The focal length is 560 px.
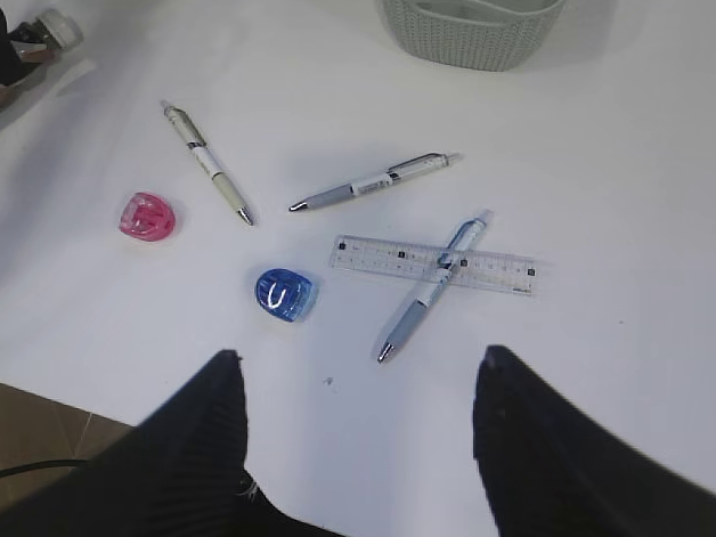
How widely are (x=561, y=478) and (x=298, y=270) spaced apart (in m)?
0.386

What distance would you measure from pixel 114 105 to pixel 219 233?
16.7cm

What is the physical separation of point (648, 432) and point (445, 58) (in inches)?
13.08

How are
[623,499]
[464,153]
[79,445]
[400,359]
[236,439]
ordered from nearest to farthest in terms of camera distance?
[623,499] → [236,439] → [400,359] → [464,153] → [79,445]

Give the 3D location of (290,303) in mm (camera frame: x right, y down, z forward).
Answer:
(-52, 27, 431)

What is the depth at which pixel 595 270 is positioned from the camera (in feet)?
1.414

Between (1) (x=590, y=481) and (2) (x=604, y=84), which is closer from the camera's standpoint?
(1) (x=590, y=481)

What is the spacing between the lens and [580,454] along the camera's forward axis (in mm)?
79

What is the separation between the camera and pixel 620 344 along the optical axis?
1.362 ft

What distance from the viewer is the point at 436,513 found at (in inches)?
15.67

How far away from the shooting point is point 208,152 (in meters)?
0.485

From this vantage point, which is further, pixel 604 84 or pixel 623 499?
pixel 604 84

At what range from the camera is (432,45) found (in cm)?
46.3

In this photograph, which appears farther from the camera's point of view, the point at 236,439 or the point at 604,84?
the point at 604,84

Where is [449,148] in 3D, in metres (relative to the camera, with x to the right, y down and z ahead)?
(0.078, -0.101, 0.469)

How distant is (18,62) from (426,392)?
0.444 meters

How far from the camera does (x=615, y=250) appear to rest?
0.434 meters

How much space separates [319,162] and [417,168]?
85 mm

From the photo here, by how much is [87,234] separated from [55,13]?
0.688ft

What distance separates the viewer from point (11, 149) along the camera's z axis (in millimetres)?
513

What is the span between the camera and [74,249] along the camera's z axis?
48.1 cm

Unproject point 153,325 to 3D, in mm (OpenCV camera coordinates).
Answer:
(-165, 46, 456)

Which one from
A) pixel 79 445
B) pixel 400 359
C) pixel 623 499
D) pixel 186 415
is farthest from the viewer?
pixel 79 445
